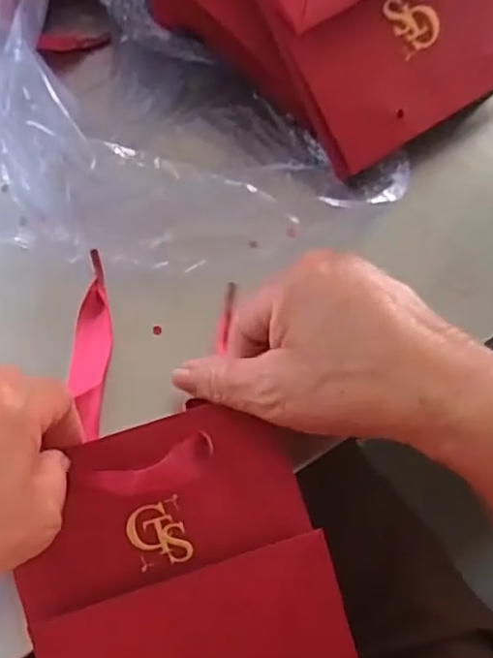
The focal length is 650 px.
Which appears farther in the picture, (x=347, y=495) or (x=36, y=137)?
(x=347, y=495)

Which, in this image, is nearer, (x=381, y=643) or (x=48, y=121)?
(x=48, y=121)

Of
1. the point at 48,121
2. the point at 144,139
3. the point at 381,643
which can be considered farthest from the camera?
the point at 381,643

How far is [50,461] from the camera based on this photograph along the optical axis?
0.870 ft

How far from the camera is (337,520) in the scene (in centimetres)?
44.3

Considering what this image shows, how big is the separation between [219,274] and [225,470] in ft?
0.376

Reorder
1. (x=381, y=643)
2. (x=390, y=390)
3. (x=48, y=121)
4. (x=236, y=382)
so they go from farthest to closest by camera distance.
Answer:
(x=381, y=643) > (x=48, y=121) > (x=236, y=382) > (x=390, y=390)

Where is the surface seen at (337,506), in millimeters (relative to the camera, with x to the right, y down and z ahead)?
(61, 122, 444)

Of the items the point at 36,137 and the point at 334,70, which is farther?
the point at 334,70

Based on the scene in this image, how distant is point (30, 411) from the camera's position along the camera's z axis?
23.3cm

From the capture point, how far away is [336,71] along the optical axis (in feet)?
1.278

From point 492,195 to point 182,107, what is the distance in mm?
183

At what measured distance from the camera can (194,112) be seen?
403 mm

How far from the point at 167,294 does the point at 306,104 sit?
0.127 meters

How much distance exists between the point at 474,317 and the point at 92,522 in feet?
0.757

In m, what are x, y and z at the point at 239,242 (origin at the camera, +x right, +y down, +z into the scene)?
(-0.006, -0.043, 0.373)

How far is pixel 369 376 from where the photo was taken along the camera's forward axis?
0.855 ft

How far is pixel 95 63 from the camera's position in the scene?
42.1 cm

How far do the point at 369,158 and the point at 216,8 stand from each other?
11.4cm

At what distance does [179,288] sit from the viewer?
0.355 metres

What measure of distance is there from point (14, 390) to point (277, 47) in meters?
0.247

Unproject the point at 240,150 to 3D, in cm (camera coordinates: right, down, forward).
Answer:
(-0.7, -9.5, 39.7)

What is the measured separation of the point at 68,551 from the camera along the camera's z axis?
277mm
